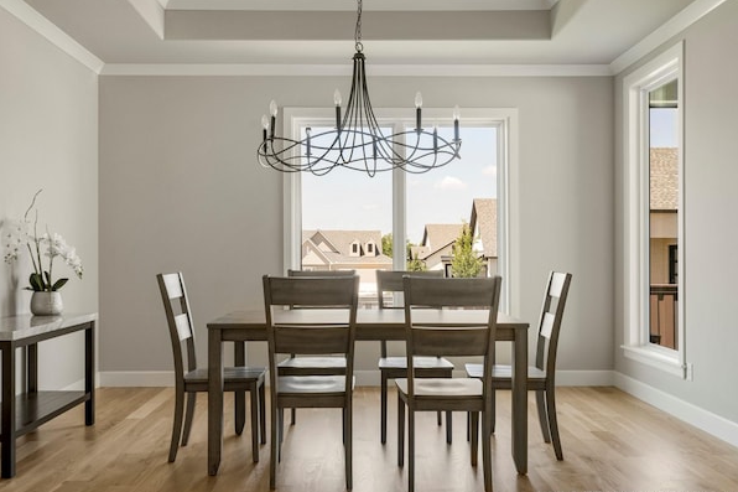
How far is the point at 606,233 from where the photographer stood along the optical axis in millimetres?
5351

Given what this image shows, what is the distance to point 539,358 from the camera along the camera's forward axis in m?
3.61

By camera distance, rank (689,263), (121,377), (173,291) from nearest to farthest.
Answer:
(173,291) → (689,263) → (121,377)

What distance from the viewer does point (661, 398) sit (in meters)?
4.46

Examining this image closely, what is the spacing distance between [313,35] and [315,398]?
2802 millimetres

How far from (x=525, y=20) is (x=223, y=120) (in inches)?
95.2

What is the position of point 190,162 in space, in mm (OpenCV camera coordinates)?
(-1428, -662, 5271)

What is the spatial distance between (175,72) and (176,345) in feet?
9.15

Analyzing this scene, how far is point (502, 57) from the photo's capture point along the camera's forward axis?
513 centimetres

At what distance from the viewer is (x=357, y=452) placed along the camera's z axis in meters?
3.45

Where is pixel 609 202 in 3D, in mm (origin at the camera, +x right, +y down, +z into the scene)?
(1937, -348, 5344)

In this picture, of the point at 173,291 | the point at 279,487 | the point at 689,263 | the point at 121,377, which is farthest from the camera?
the point at 121,377

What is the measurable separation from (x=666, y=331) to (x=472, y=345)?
2448mm

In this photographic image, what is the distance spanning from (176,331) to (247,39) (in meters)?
2.36

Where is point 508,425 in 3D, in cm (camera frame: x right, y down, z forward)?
(85, 109, 404)

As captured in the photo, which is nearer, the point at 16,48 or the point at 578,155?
the point at 16,48

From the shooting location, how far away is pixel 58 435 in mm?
3802

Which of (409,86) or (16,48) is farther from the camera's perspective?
(409,86)

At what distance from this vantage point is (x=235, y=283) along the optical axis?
528 cm

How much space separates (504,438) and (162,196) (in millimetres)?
3207

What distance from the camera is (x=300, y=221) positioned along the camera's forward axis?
542 cm

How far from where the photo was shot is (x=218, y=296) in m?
5.27

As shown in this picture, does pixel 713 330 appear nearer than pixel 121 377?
Yes
